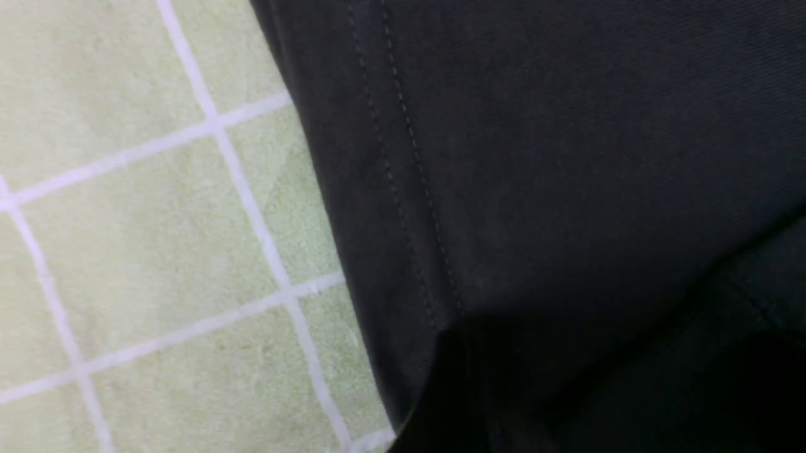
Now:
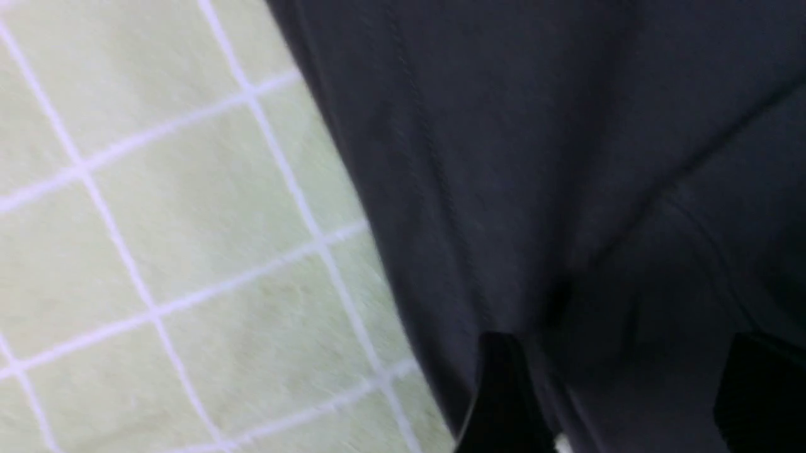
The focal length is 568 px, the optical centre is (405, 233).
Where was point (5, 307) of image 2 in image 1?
out of view
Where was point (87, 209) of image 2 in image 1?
[13, 242]
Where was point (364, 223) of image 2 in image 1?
[341, 275]
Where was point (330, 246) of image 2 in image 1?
[300, 300]
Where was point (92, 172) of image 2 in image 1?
[23, 206]
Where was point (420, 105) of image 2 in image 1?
[413, 149]
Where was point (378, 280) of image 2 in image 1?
[351, 342]
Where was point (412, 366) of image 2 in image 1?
[387, 439]
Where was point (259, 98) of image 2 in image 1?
[228, 129]
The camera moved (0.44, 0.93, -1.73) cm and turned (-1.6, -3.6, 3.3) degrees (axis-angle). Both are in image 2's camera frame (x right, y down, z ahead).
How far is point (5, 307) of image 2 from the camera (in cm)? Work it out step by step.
Same point in image 1: out of view, so can't triangulate
Depth by eye ≈ 15.2 cm
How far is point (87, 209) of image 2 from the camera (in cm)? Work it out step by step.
Same point in image 1: (13, 242)
Lens distortion: small
Without the rotation = (13, 242) rotated by (1.6, 3.6, -3.3) degrees = (64, 247)
Disparity in y = 247 - 209 = 38 px
Pixels from centre = 247 - 233 = 14 px
Depth = (focal length · move down - pixels from centre · move ahead) / disparity = (568 · 0.93 - 14 · (-1.73)) / 38 = (528.24 - (-24.22)) / 38 = 552.46 / 38 = 14.5 cm
